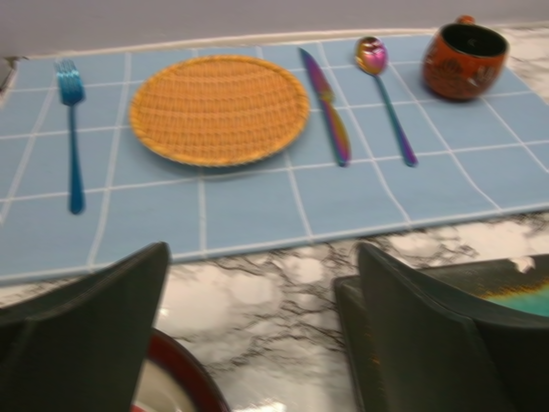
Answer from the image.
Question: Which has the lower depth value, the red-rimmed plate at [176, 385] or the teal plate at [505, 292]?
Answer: The red-rimmed plate.

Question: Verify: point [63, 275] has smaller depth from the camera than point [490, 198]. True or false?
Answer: True.

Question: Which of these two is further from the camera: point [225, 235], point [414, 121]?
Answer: Point [414, 121].

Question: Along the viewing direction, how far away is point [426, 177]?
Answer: 12.2 inches.

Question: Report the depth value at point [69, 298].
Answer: 3.4 inches.

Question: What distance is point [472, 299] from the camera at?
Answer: 3.3 inches.

